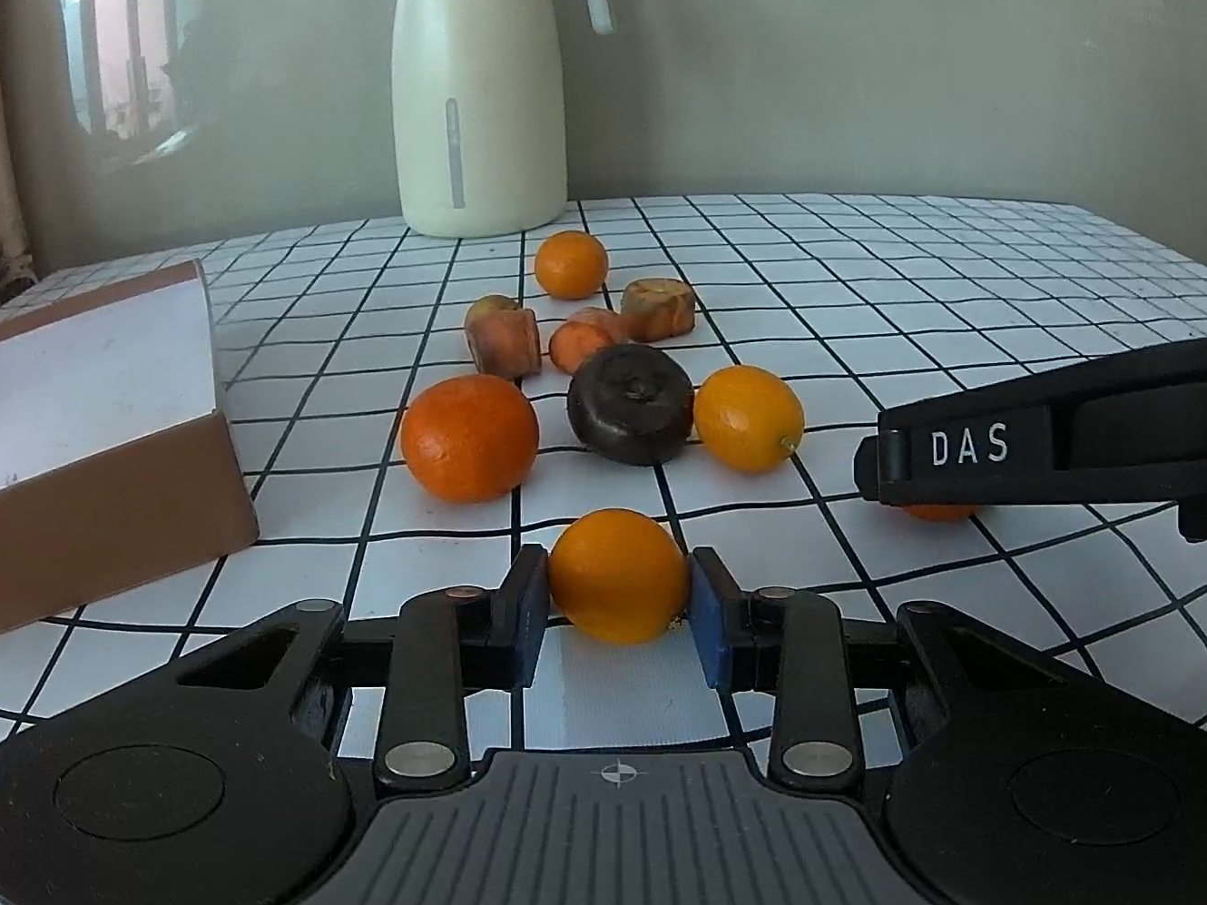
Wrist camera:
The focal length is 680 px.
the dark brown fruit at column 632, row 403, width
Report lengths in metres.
0.041 metres
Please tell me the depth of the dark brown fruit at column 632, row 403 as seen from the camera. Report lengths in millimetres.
217 millimetres
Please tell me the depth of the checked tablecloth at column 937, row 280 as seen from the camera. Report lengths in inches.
15.2 inches
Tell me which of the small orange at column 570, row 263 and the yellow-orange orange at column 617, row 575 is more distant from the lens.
the small orange
